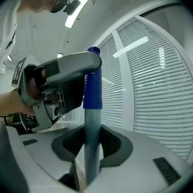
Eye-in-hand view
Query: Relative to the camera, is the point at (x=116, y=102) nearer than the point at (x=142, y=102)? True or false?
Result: false
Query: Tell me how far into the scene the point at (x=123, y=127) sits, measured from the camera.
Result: 38.1 cm
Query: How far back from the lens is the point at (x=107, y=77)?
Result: 63.5 cm
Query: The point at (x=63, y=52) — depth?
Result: 220.6 cm
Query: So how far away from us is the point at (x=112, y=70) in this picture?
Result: 58.8 cm
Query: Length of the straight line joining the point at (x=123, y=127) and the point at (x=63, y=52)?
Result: 360.6 cm
